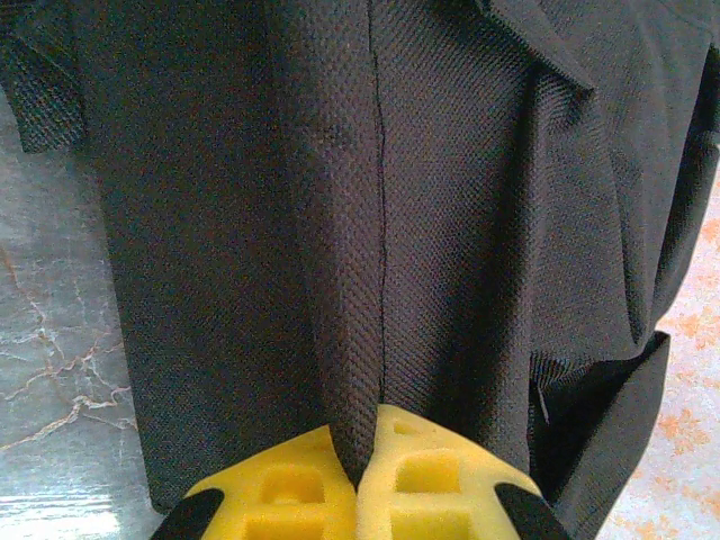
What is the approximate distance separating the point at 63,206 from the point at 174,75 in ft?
0.216

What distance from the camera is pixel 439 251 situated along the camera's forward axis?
13.2 centimetres

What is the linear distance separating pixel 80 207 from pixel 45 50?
0.049 metres

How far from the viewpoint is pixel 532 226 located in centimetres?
14.1

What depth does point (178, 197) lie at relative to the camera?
12.3 cm

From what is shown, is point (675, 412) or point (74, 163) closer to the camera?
point (74, 163)

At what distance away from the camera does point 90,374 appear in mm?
158

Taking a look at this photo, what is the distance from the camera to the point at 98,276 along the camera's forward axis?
0.156 m

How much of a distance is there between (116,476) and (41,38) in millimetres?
151

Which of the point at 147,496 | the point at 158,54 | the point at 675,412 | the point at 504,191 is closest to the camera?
the point at 158,54

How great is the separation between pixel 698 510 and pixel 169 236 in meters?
0.714

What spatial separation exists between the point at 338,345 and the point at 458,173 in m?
0.082

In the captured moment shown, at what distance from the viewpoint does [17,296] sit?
0.140m

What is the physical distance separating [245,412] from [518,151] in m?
0.120

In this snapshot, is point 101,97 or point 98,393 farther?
point 98,393

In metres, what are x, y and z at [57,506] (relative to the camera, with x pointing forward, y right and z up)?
(0.156, -0.106, -0.084)

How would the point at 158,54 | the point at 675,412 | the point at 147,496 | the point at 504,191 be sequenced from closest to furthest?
the point at 158,54 < the point at 504,191 < the point at 147,496 < the point at 675,412

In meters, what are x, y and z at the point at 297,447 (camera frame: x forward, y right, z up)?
(0.076, -0.010, -0.031)

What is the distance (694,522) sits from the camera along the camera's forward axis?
55.0cm

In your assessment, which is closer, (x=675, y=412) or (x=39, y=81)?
(x=39, y=81)

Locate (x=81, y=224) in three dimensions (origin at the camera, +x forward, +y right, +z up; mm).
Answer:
(150, -93, 16)

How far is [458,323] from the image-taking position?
0.447 feet

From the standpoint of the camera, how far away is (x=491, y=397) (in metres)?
0.130
